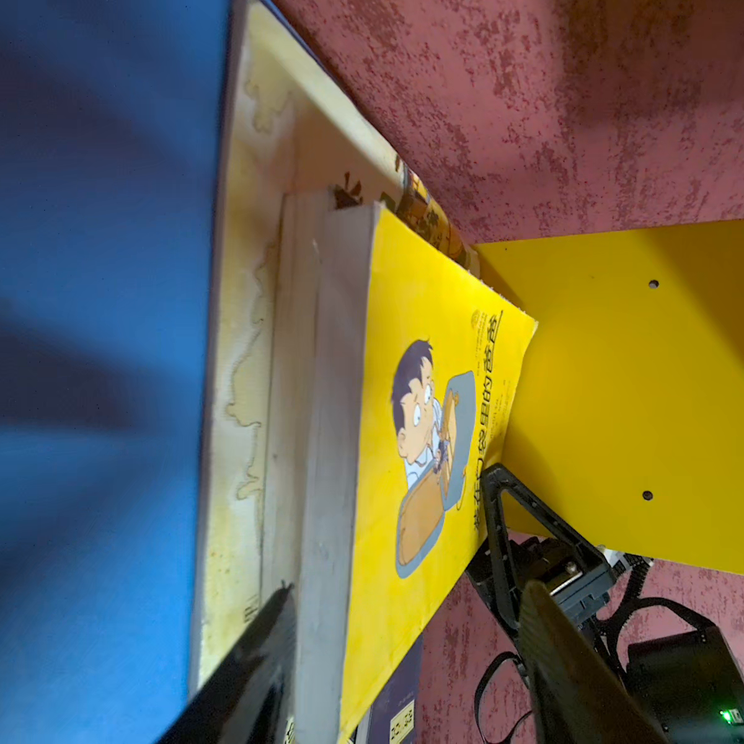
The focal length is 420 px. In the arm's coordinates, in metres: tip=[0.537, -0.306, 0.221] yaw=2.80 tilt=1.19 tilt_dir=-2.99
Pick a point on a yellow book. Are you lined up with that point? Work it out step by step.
Yellow book: at (399, 342)
Going straight down, the gripper lands at: (223, 565)
Offset right in the image ≈ 0.037 m
Offset up in the image ≈ 0.059 m
Image right, in the arm's axes = (cos(yaw), sin(yaw)) = (cos(2.80), sin(2.80)) = (-0.942, 0.335)
Image up, in the arm's axes = (-sin(yaw), cos(yaw)) = (-0.335, -0.942)
Move = offset right * image right + offset up * image up = 0.037 * (-0.942, 0.335) + 0.059 * (-0.335, -0.942) = (-0.055, -0.043) m
New position = tip + move = (0.537, -0.306) + (-0.055, -0.043) = (0.482, -0.349) m
Distance to move = sqrt((-0.055)^2 + (-0.043)^2) = 0.070 m
Lined up (within 0.02 m)? 0.070 >= 0.02, so no
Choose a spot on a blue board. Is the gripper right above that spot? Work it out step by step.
Blue board: at (19, 137)
Going straight down, the gripper lands at: (223, 565)
Offset right in the image ≈ -0.043 m
Offset up in the image ≈ 0.091 m
Image right, in the arm's axes = (cos(yaw), sin(yaw)) = (cos(2.80), sin(2.80)) = (-0.942, 0.335)
Image up, in the arm's axes = (-sin(yaw), cos(yaw)) = (-0.335, -0.942)
Move = offset right * image right + offset up * image up = -0.043 * (-0.942, 0.335) + 0.091 * (-0.335, -0.942) = (0.010, -0.100) m
New position = tip + move = (0.537, -0.306) + (0.010, -0.100) = (0.547, -0.406) m
Distance to move = sqrt(0.010^2 + (-0.100)^2) = 0.100 m
Lined up (within 0.02 m)? 0.100 >= 0.02, so no
